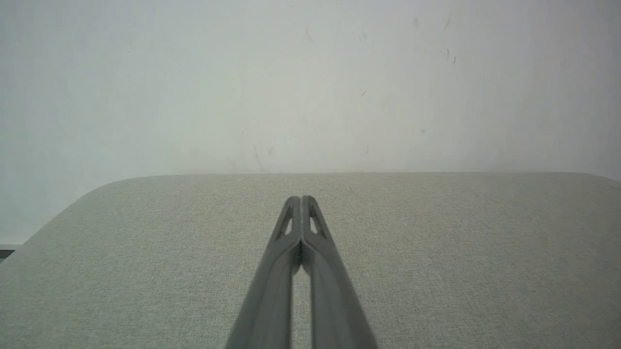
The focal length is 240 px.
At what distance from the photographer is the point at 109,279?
23.1 centimetres

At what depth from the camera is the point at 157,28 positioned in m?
0.438

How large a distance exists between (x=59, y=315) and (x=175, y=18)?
474 millimetres

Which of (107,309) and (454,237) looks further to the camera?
(454,237)

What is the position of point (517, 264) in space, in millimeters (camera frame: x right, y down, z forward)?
(220, 99, 241)

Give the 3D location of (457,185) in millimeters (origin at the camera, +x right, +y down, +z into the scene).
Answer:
(253, 27, 402)

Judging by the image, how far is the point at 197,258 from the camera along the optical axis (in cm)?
25.2

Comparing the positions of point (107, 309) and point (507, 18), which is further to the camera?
point (507, 18)

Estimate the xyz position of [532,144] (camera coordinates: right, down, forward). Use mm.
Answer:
(576, -67, 589)

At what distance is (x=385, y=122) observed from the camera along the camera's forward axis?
0.547 meters

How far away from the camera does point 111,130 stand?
531 mm

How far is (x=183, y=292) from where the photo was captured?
8.56 inches

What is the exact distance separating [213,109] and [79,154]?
0.359 metres

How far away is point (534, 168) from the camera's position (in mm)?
627

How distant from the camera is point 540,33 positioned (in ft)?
1.500

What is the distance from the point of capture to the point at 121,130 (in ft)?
1.746

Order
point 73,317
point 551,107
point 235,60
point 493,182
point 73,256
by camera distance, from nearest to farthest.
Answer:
point 73,317 < point 73,256 < point 493,182 < point 235,60 < point 551,107

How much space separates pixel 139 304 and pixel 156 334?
38 mm

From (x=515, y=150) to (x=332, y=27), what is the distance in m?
0.557

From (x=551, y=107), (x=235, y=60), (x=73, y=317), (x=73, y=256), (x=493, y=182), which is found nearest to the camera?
(x=73, y=317)

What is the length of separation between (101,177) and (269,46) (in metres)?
0.534

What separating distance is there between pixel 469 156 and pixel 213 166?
0.643 meters

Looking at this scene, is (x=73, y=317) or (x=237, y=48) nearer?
(x=73, y=317)
